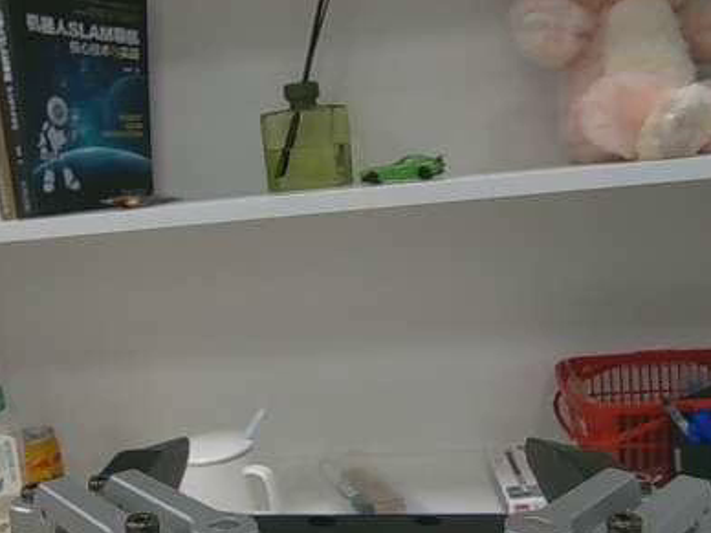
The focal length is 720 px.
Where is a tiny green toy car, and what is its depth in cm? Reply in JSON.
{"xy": [415, 167], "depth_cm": 27.0}
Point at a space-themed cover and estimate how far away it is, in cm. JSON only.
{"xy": [68, 24], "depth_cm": 29.7}
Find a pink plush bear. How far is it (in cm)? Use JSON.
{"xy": [614, 19], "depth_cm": 26.8}
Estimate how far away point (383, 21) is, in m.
0.322
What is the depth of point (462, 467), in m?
0.335
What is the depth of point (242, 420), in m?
0.371
